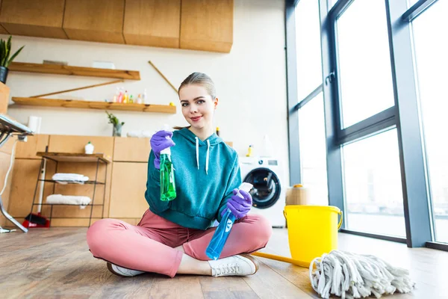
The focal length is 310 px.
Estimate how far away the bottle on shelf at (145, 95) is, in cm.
390.2
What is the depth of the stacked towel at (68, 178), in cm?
295.9
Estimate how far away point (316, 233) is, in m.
1.33
